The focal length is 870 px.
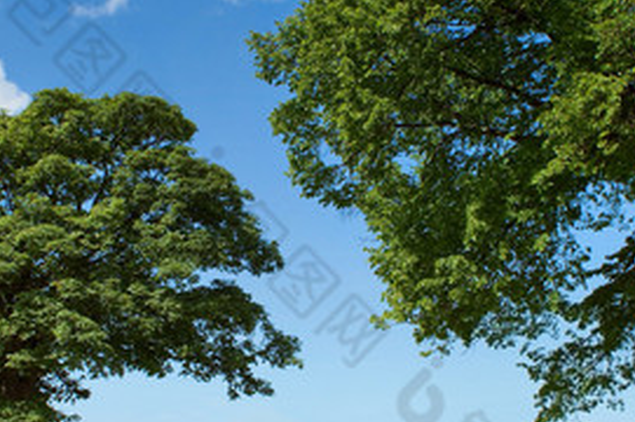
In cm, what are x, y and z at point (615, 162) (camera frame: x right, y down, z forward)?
(379, -61, 1132)

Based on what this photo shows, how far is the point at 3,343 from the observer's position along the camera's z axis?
2042 cm

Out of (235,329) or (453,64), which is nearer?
(453,64)

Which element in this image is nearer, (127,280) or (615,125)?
(615,125)

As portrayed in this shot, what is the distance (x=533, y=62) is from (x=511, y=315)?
12.7ft

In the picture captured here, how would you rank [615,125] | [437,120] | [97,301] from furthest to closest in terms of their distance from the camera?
[97,301] > [437,120] > [615,125]

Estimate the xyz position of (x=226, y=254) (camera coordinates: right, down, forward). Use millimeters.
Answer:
(-2326, 1100, 21810)

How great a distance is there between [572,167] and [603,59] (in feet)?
4.88

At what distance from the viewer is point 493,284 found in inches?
487

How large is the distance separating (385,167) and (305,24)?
8.71 ft

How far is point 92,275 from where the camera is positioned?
2080 cm

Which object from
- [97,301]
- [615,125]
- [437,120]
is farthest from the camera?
[97,301]

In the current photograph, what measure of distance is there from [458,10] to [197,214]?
11.5m

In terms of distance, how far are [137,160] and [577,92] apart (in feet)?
46.4

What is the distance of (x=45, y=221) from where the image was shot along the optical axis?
21359 millimetres

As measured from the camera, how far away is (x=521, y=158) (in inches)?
496

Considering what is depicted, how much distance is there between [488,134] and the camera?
13.7 metres

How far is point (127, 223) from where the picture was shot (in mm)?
22152

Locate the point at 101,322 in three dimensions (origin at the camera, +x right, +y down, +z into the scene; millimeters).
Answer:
(-5191, 2675, 20549)

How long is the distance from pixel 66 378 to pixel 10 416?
8.03ft

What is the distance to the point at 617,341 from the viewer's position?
47.4ft

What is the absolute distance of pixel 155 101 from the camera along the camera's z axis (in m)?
23.6

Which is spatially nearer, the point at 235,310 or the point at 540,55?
the point at 540,55
